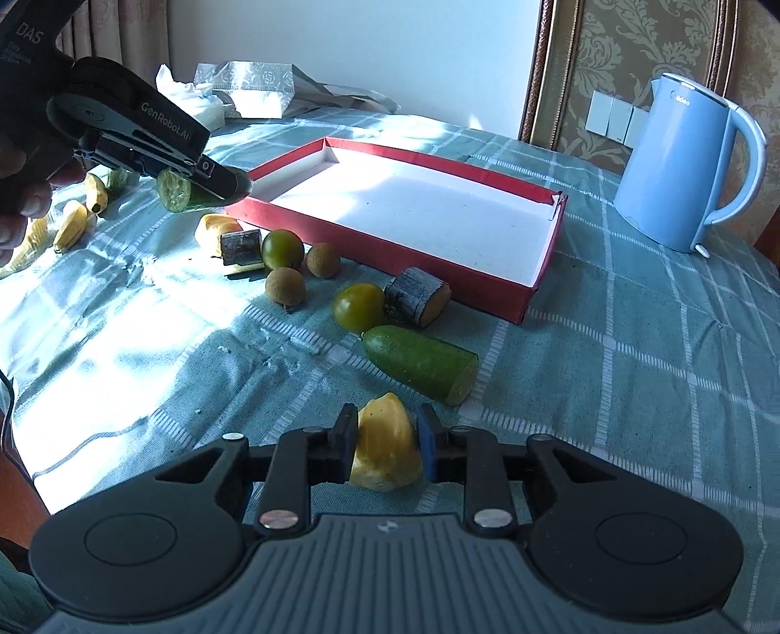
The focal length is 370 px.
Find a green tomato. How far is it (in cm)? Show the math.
Location: (359, 307)
Edge pixels: (358, 283), (359, 334)
Size in pixels = √((359 − 358)² + (334 − 283)²) = 51 px
Physical size ≈ 3.3 cm
Distance from the camera = focal length × physical size / size in pixels = 370 × 3.3 / 51 = 23.9 cm
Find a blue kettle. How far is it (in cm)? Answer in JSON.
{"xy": [670, 188], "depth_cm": 34.1}
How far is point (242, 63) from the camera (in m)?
0.562
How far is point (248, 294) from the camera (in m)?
0.269
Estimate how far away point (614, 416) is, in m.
0.205
